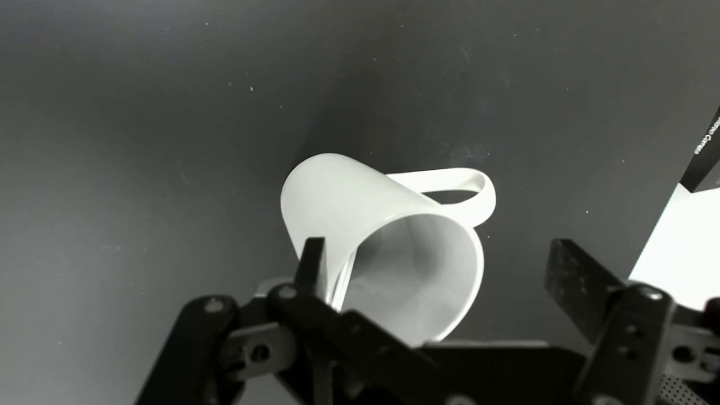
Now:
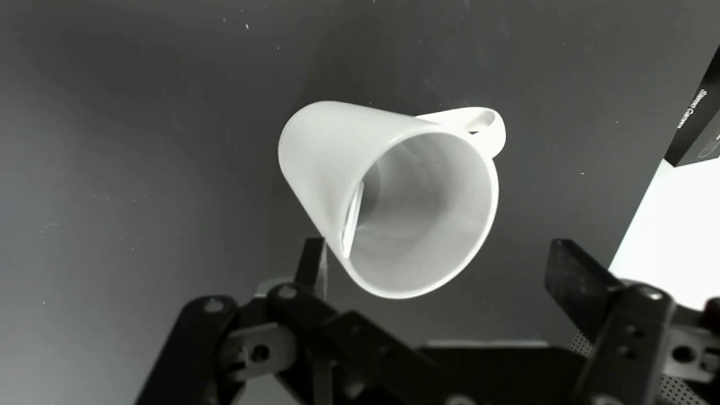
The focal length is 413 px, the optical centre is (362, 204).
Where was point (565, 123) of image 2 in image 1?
[569, 165]
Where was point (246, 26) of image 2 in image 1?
[251, 88]
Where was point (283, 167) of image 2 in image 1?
[285, 216]
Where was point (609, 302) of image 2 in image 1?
on the gripper
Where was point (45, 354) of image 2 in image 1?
[58, 389]
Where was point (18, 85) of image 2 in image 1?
[36, 150]
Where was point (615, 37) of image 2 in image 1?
[622, 82]
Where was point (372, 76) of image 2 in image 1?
[372, 128]
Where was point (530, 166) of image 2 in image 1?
[532, 207]
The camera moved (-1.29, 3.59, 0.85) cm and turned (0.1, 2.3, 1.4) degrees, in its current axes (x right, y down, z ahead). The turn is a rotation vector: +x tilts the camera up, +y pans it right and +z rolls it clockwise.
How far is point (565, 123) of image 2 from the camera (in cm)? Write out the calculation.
Same point in image 1: (569, 165)
Lens distortion: small
Corrected for the turn = (569, 165) rotated by (-0.1, -2.3, -1.4) degrees = (548, 162)
Parallax in y = 162 − 123 = 39 px
Pixels from centre = 162 − 204 = -42 px
Depth = (focal length × move down − pixels from centre × move ahead) / parallax = (413 × 3.59 − (-42) × 0.85) / 39 = (1482.67 − (-35.7)) / 39 = 1518.37 / 39 = 38.9 cm
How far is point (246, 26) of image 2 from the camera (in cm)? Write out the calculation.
Same point in image 1: (251, 88)
Lens distortion: small
Corrected for the turn = (251, 88) rotated by (-0.1, -2.3, -1.4) degrees = (230, 90)
Parallax in y = 90 − 26 = 64 px
Pixels from centre = 90 − 204 = -114 px
Depth = (focal length × move down − pixels from centre × move ahead) / parallax = (413 × 3.59 − (-114) × 0.85) / 64 = (1482.67 − (-96.9)) / 64 = 1579.57 / 64 = 24.7 cm
